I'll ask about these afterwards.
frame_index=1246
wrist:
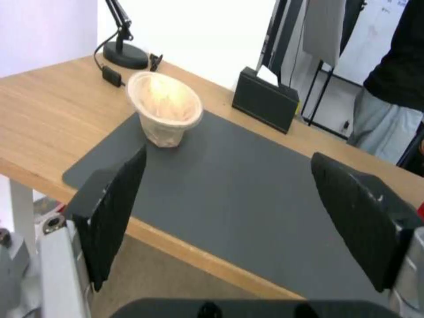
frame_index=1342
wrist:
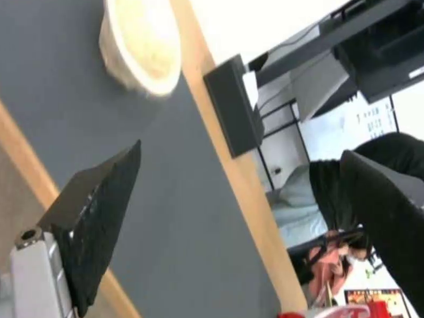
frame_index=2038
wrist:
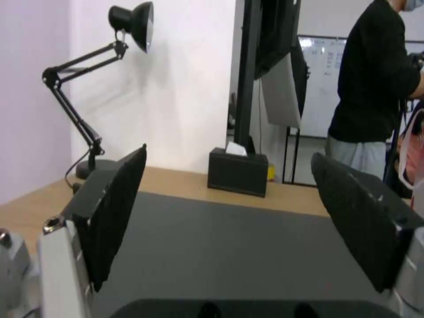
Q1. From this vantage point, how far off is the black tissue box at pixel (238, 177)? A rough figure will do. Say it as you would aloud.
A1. Seventy centimetres.

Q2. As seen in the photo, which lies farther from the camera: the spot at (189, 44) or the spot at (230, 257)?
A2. The spot at (189, 44).

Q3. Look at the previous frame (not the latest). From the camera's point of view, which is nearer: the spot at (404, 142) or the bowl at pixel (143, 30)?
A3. The bowl at pixel (143, 30).

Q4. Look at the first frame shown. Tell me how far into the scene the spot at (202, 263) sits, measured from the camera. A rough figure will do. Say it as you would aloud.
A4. Thirty centimetres.

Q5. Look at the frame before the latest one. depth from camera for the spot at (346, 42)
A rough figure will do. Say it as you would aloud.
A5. Ninety-one centimetres.

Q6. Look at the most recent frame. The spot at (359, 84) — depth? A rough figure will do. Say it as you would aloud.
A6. One hundred twenty-three centimetres.

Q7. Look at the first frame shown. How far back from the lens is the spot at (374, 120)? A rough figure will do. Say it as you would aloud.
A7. One hundred twenty-three centimetres.

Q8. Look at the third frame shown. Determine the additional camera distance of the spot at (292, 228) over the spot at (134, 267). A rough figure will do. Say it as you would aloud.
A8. Sixteen centimetres.

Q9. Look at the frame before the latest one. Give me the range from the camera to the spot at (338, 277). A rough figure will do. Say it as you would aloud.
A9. Two hundred seventeen centimetres.

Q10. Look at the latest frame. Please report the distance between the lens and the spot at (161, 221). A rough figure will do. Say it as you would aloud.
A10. Forty-nine centimetres.

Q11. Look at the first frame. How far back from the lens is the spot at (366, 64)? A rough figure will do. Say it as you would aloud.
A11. Two hundred thirty-four centimetres.

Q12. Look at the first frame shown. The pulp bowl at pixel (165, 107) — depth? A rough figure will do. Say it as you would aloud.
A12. Forty-nine centimetres.

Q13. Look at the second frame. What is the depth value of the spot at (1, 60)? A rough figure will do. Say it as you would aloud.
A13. Twenty-six centimetres.

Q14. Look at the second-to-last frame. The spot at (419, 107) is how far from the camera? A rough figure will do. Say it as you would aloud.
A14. Two hundred forty-six centimetres.

